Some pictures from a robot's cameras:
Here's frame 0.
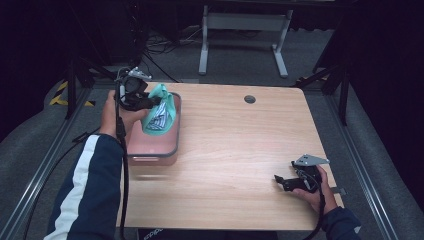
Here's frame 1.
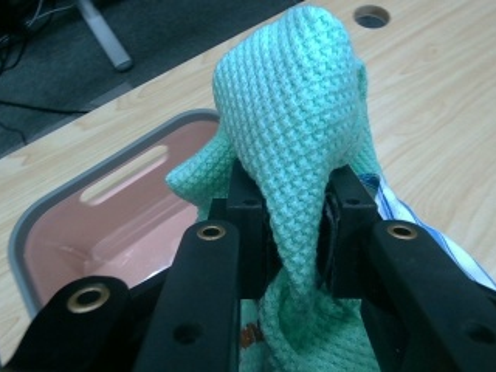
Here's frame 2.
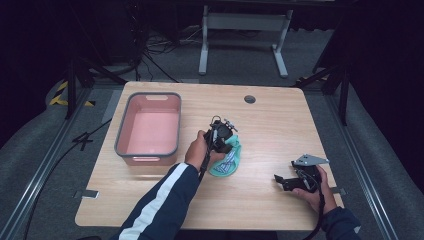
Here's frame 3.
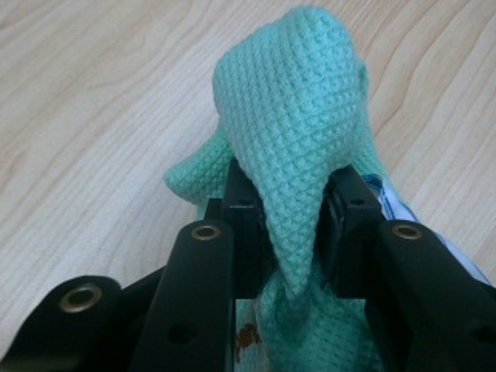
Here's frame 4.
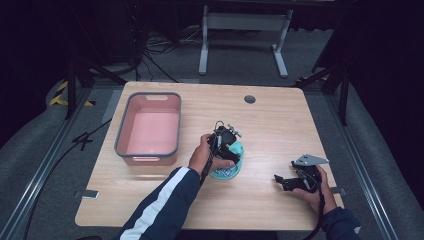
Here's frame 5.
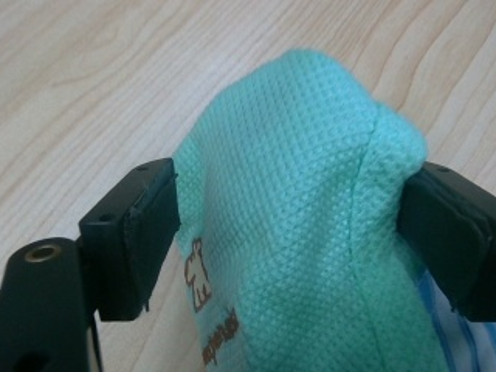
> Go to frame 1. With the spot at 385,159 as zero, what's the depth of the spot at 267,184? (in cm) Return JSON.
{"answer_cm": -26.3}
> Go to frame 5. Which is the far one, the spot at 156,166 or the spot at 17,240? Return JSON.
{"answer": "spot at 17,240"}
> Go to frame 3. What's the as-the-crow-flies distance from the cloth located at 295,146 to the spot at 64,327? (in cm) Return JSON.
{"answer_cm": 5.9}
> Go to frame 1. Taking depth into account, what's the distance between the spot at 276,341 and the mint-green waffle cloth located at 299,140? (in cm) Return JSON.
{"answer_cm": 5.5}
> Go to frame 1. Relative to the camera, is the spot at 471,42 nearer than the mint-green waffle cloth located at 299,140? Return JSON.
{"answer": false}
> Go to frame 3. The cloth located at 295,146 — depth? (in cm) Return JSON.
{"answer_cm": 8.3}
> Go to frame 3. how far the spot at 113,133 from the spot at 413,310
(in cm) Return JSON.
{"answer_cm": 15.4}
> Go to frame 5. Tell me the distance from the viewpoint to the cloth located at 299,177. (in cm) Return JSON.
{"answer_cm": 8.5}
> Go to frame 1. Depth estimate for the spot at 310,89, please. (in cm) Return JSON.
{"answer_cm": 8.5}
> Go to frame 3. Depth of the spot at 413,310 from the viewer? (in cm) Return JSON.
{"answer_cm": 5.6}
